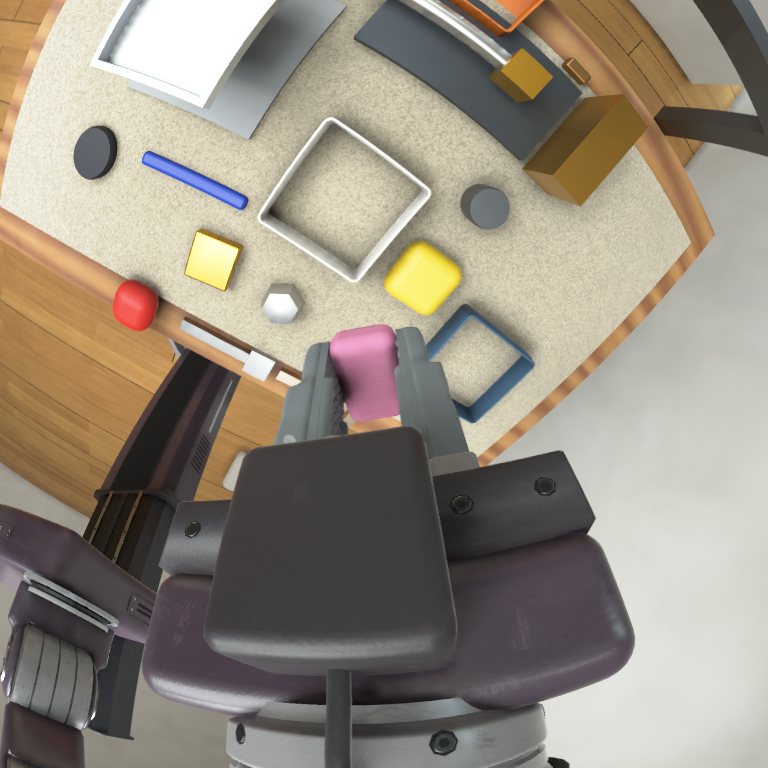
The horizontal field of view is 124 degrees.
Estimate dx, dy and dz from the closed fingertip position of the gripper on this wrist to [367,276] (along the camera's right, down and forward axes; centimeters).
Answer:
(-1.2, -11.5, 24.5)

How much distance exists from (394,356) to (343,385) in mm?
25

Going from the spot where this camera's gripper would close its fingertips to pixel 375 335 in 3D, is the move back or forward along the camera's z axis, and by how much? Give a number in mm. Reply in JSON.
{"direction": "back", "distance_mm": 19}

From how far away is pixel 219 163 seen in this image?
0.306 meters

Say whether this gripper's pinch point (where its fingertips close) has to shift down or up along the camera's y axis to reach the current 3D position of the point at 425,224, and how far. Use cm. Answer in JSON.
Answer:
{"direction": "up", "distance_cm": 16.7}

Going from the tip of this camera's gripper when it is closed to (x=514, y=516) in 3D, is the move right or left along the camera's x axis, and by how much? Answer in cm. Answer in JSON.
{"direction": "right", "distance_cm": 3.2}

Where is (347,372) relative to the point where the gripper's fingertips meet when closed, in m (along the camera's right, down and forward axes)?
(-0.008, 0.005, -0.013)

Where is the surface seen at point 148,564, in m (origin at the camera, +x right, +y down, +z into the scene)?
(-0.418, 0.321, 0.479)

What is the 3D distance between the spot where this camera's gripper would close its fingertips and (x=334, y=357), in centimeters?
2.1

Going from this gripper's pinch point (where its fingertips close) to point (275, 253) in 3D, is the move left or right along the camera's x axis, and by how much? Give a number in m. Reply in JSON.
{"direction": "left", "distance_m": 0.118}

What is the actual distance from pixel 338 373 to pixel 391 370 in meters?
0.022

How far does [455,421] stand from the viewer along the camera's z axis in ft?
0.324

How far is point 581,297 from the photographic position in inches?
16.80

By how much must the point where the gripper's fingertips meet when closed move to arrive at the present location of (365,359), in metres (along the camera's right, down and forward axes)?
(0.000, 0.000, -0.016)

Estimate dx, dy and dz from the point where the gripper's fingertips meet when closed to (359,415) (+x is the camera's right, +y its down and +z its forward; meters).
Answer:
(-0.004, 0.024, 0.002)

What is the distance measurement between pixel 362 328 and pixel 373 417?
4.2 centimetres

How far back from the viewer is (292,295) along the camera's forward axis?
39.4 cm

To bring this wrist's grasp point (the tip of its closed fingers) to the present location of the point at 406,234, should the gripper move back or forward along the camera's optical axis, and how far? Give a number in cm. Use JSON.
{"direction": "forward", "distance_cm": 21.6}

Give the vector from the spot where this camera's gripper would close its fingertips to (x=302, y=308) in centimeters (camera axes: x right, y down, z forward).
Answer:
(-9.3, -8.3, 26.5)

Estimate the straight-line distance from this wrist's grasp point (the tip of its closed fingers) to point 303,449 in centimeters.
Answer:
10.5
